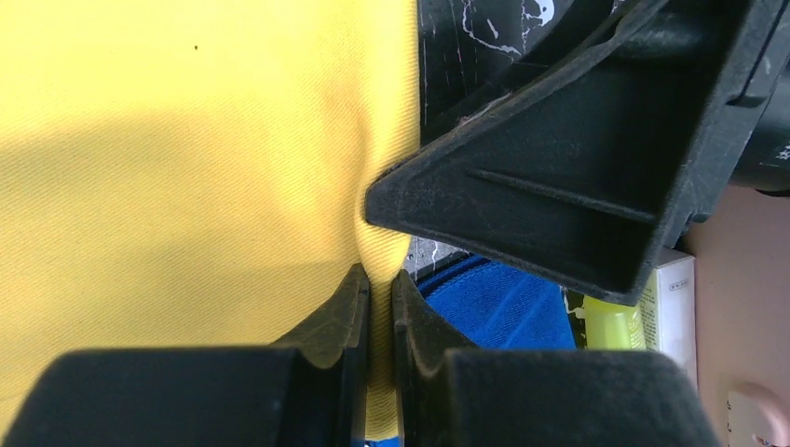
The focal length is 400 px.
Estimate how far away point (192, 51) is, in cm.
15.7
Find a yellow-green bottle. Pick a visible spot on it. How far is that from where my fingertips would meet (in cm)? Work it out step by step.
Where the fingertips would meet: at (381, 275), depth ≈ 14.9 cm
Yellow-green bottle: at (613, 320), depth ≈ 24.4 cm
Forward = object depth - fingertip depth = 24.4 - 14.9 = 9.5 cm
Right of the fingertips ≈ 14.0 cm
Down from the fingertips ≈ 3.9 cm
Total distance = √(forward² + right² + down²) = √(9.5² + 14.0² + 3.9²) = 17.4 cm
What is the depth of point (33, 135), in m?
0.153
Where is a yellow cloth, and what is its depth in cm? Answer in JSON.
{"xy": [210, 118], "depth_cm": 16.1}
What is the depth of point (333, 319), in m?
0.094
